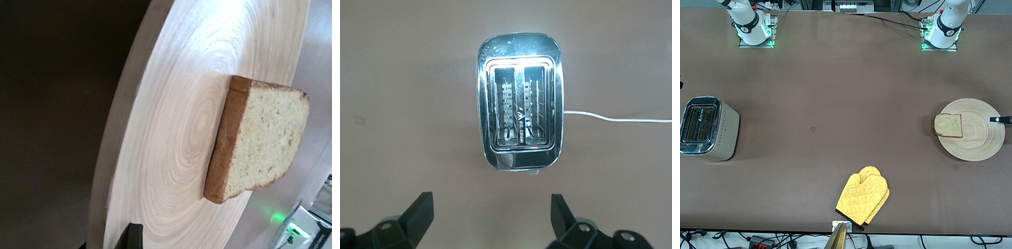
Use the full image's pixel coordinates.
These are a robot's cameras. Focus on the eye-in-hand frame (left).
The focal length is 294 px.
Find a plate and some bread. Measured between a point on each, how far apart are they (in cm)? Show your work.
Plate: at (179, 136), depth: about 19.9 cm
Bread: at (258, 136), depth: about 25.6 cm
Offset across the image: about 7.8 cm
Depth offset = 25.6 - 19.9 = 5.7 cm
Distance = sqrt(offset across the image^2 + depth offset^2) = sqrt(7.8^2 + 5.7^2) = 9.7 cm
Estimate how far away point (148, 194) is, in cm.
18.0
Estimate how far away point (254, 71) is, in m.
0.251
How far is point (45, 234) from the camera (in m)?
0.195
